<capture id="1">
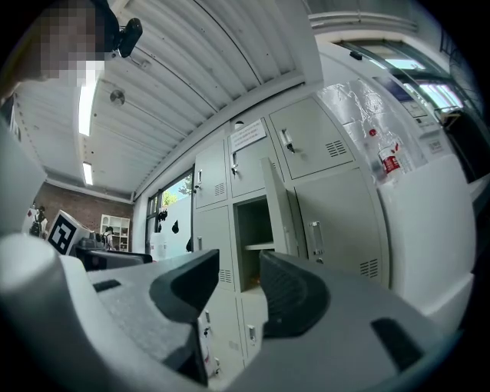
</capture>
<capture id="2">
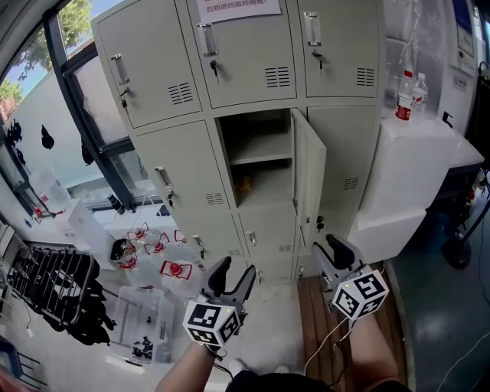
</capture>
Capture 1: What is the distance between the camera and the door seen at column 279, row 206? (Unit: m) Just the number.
0.211
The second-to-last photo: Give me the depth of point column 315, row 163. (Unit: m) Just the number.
0.407
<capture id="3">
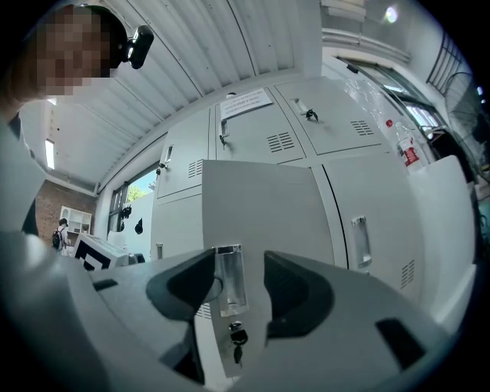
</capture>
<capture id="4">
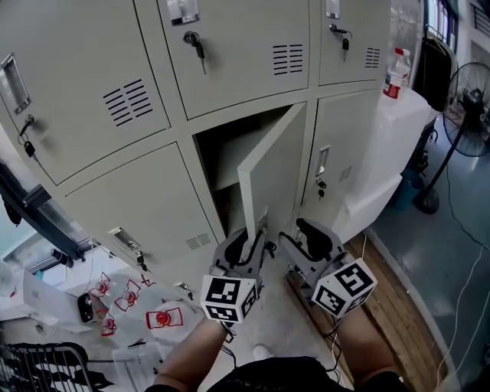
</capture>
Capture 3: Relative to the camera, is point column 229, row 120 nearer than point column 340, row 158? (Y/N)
N
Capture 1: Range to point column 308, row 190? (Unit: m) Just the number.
0.399
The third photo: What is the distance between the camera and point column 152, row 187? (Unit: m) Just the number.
1.609
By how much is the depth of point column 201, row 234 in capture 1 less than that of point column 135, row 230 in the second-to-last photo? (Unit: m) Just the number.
0.795
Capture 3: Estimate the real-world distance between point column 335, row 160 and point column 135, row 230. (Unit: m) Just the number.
2.420
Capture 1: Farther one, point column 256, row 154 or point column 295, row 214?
point column 256, row 154
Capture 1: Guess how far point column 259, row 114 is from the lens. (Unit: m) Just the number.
1.202
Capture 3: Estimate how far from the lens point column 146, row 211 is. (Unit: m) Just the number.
1.497
